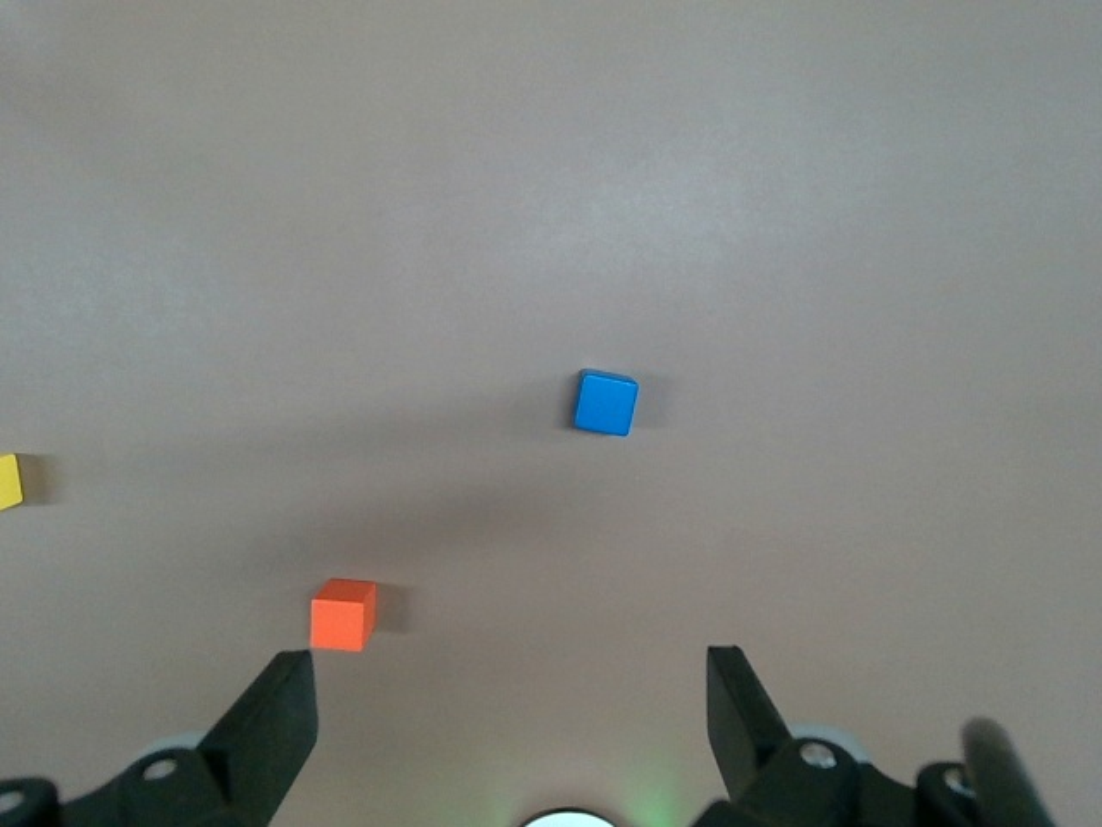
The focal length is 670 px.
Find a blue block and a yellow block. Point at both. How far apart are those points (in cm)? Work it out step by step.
Blue block: at (605, 404), depth ~ 59.4 cm
Yellow block: at (9, 481), depth ~ 63.9 cm
Gap in the image plane ~ 57.8 cm
Depth gap = 63.9 - 59.4 = 4.5 cm
Straight-line distance = sqrt(gap in the image plane**2 + depth gap**2) = sqrt(57.8**2 + 4.5**2) = 58.0 cm
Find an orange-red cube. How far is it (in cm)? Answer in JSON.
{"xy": [343, 614], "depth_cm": 62.7}
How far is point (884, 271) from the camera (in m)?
0.62
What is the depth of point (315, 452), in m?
0.65
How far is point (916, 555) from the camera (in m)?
0.67
